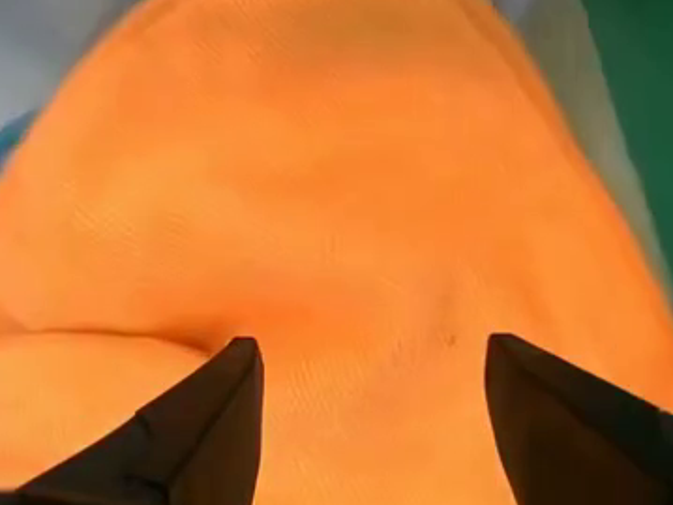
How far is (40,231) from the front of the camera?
16.9 cm

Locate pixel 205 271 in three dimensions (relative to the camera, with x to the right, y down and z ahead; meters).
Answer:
(-0.035, 0.005, 0.162)

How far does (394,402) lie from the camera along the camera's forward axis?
17.0 centimetres

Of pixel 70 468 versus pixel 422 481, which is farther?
pixel 422 481

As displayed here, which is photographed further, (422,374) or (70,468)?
(422,374)

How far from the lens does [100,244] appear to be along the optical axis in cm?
16.4

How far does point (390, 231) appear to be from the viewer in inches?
6.31

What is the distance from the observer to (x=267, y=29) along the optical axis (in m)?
0.15

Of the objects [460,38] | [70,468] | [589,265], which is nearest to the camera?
[70,468]

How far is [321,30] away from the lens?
151 mm

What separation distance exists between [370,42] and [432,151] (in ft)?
0.11

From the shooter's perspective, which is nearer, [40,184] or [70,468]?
[70,468]

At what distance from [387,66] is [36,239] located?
0.354ft

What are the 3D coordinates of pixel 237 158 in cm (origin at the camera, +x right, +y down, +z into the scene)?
(-2.6, -2.5, 16.0)

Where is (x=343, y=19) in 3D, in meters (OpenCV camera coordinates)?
(0.002, -0.056, 0.148)

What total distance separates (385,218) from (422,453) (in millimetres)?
70

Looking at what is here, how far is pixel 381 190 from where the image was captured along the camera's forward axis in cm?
16.3

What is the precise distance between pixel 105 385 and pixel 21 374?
0.097 feet

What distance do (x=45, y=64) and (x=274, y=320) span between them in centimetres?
9.3

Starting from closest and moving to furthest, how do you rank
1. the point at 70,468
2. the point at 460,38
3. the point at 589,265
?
the point at 70,468, the point at 460,38, the point at 589,265

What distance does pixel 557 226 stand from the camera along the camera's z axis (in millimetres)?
177

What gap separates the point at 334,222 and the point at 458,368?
2.13 inches

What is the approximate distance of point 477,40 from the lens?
0.497 feet
